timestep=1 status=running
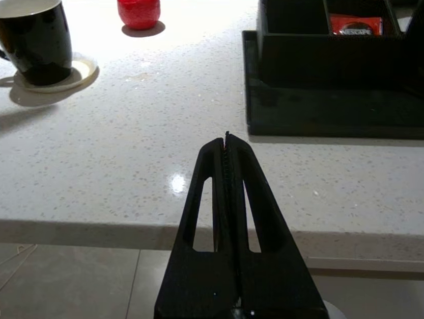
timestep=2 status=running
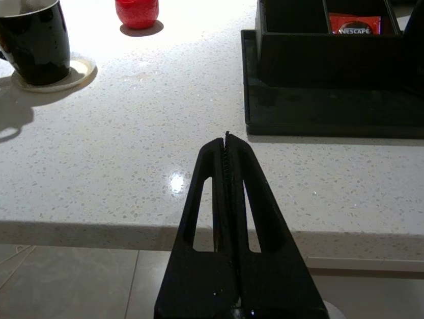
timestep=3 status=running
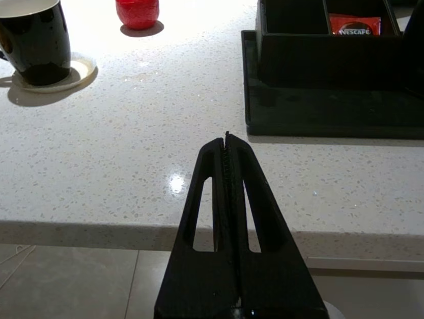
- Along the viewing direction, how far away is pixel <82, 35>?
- 54.3 cm.
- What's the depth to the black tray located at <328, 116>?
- 35.7 cm.
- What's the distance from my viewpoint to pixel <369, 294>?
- 57.3 cm.
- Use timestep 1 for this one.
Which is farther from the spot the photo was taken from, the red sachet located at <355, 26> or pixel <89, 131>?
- The red sachet located at <355, 26>.
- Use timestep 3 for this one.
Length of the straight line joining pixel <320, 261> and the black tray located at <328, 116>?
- 15.9 cm.
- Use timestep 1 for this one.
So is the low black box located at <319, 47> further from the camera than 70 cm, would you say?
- Nope.
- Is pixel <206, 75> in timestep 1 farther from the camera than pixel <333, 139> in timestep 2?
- Yep.
